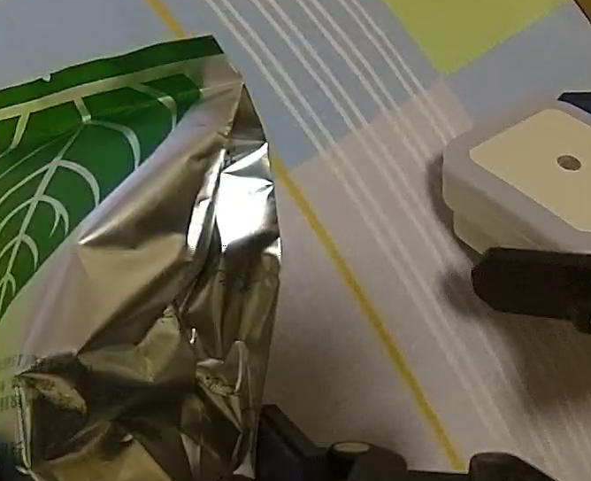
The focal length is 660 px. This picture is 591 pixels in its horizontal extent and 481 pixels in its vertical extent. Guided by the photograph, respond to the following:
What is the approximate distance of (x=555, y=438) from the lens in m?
0.21

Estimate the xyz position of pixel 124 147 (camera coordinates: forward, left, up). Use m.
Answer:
(0.126, 0.033, 0.019)

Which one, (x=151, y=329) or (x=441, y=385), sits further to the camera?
(x=441, y=385)

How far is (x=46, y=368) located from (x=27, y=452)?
1.5 cm

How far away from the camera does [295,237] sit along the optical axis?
0.20 meters

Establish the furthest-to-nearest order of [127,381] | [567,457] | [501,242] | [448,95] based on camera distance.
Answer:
1. [448,95]
2. [567,457]
3. [501,242]
4. [127,381]

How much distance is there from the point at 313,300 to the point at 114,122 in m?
0.09

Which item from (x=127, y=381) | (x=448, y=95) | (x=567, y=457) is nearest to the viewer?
(x=127, y=381)

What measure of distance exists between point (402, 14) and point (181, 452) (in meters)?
0.18

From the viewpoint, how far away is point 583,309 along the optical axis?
157 millimetres

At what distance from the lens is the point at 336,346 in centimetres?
19.1

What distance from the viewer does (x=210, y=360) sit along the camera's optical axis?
123mm

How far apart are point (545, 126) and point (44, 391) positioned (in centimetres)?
16.4

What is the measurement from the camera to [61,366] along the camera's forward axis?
107mm

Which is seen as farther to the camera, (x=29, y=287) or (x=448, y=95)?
(x=448, y=95)

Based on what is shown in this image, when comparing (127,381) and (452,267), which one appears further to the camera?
(452,267)

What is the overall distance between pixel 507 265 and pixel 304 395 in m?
0.07

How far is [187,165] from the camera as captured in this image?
12.6 cm

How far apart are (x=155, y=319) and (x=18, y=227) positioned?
33 mm

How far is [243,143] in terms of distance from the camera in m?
0.13

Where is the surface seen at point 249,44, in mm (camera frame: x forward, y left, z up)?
(209, 13, 64)

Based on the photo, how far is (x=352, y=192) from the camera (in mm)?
206

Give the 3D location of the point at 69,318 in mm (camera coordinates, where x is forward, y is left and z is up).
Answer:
(110, 39, -14)
